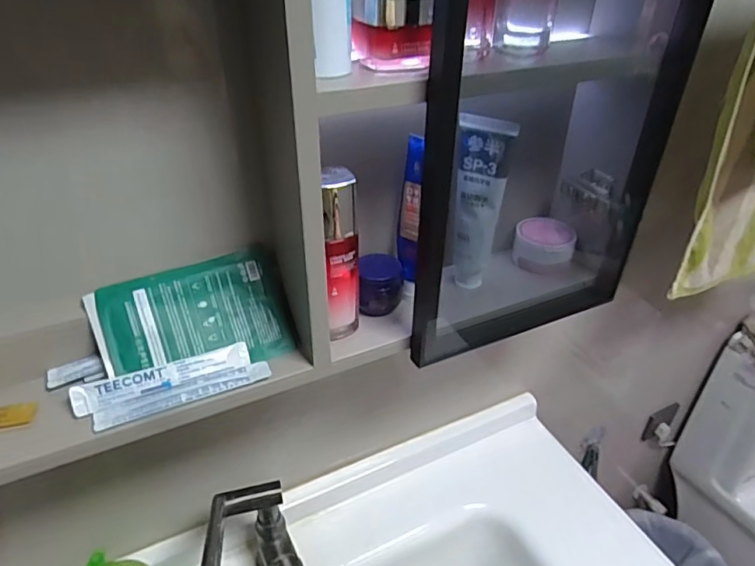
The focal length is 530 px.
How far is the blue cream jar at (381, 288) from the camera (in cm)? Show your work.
Endpoints: (381, 253), (381, 316)
True span ≈ 6.4 cm
Span in the image = 316 - 253 = 63 px
Distance from the camera = focal length × true span / span in the image = 530 × 6.4 / 63 = 53.8 cm
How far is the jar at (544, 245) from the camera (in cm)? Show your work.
Endpoints: (512, 245), (575, 245)
True span ≈ 7.3 cm
Span in the image = 575 - 512 = 63 px
Distance from the camera = focal length × true span / span in the image = 530 × 7.3 / 63 = 61.4 cm
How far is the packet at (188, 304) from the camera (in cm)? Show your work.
Endpoints: (96, 346), (284, 296)
True span ≈ 17.5 cm
Span in the image = √((284 - 96)² + (346 - 296)²) = 195 px
Distance from the camera = focal length × true span / span in the image = 530 × 17.5 / 195 = 47.6 cm
